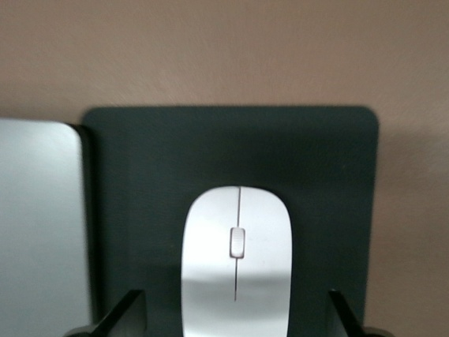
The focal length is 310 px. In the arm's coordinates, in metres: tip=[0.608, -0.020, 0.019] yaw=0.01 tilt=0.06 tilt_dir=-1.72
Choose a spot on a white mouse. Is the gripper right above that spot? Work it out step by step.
White mouse: at (237, 268)
Spot straight below the gripper: (236, 304)
Error right in the image ≈ 0.001 m
Error up in the image ≈ 0.020 m
Image right, in the arm's axes = (cos(yaw), sin(yaw)) = (cos(0.01), sin(0.01)) = (1.000, 0.010)
Image up, in the arm's axes = (-sin(yaw), cos(yaw)) = (-0.010, 1.000)
Move = error right · image right + error up · image up = 0.001 · (1.000, 0.010) + 0.020 · (-0.010, 1.000) = (0.001, 0.020) m
New position = tip + move = (0.608, -0.020) + (0.001, 0.020) = (0.609, 0.000) m
Length of the move = √(0.001² + 0.020²) = 0.02002 m
Lined up (within 0.02 m)? 0.02002 ≥ 0.02, so no
